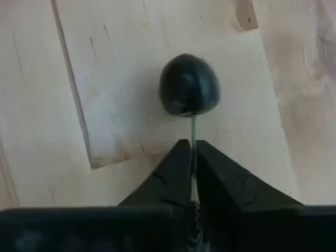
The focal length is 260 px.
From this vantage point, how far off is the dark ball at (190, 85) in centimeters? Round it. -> 10 cm
